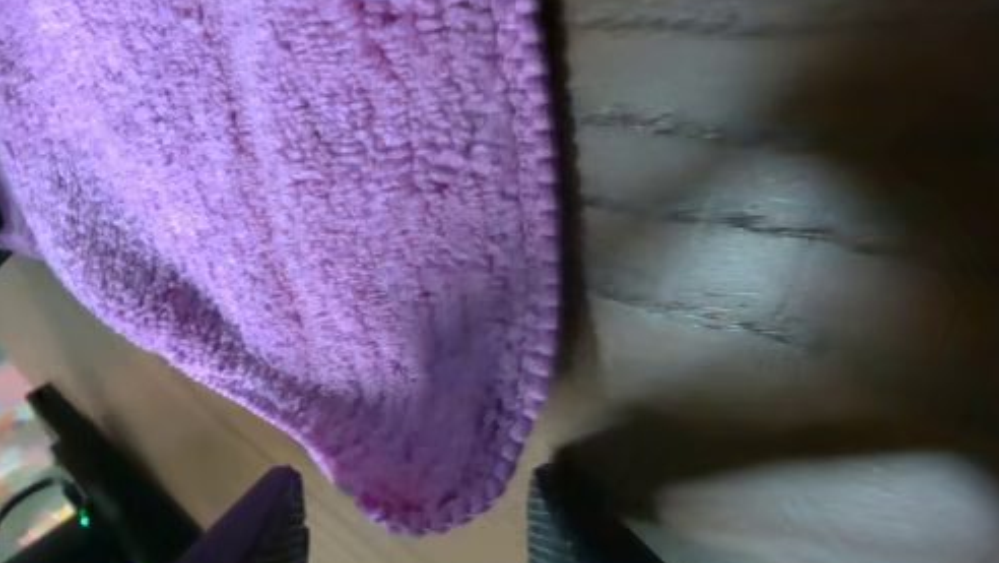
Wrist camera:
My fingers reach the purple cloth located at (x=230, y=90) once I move 28 mm to the left, 55 mm up and 30 mm forward.
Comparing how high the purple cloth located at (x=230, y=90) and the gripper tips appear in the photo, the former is higher.
